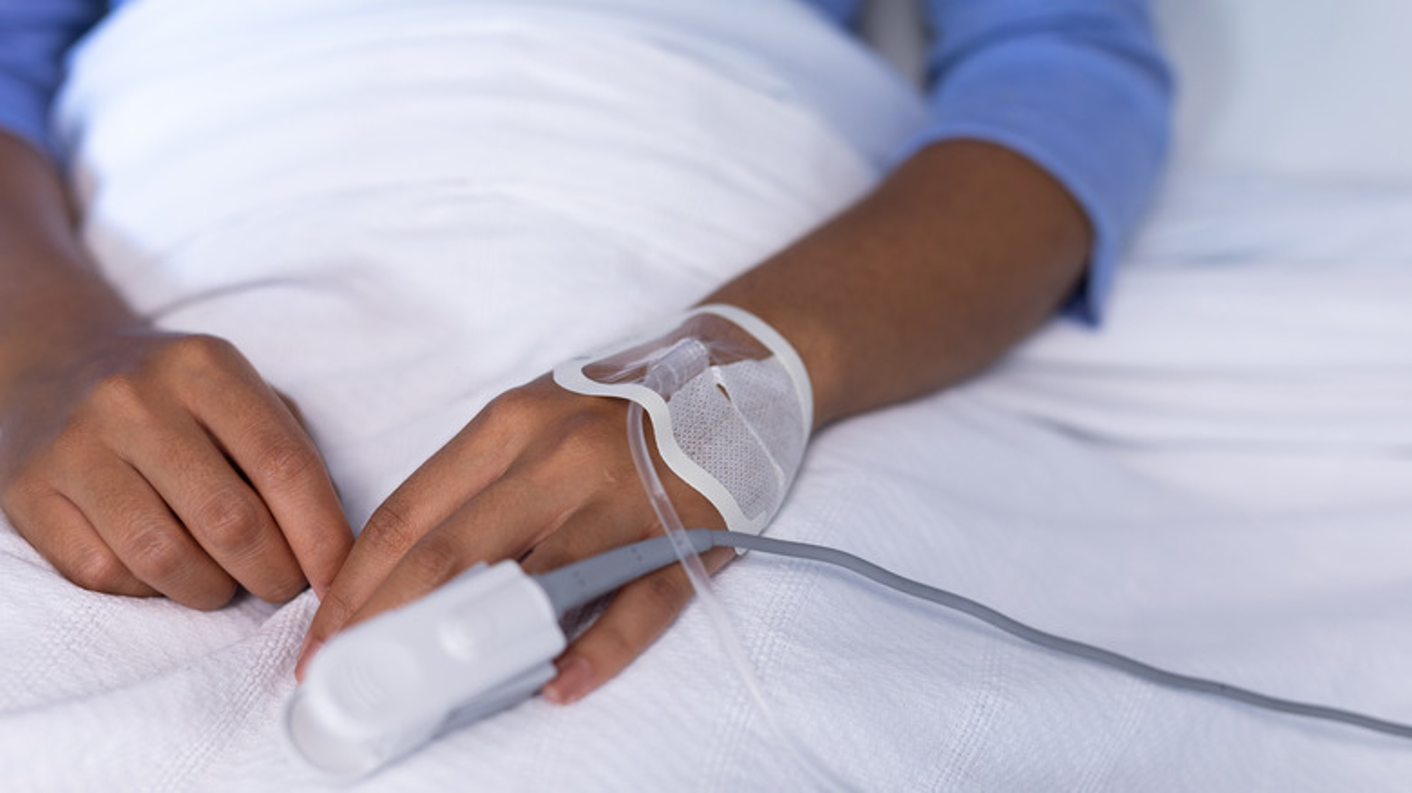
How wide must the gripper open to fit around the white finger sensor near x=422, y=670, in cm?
2.9 centimetres
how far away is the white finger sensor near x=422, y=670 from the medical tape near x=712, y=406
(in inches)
4.9 inches
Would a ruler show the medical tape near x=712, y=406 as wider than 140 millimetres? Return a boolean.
False
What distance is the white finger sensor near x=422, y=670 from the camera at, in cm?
37.4 centimetres
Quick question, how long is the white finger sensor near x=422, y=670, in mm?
66 millimetres
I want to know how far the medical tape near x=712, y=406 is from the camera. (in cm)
46.2 centimetres
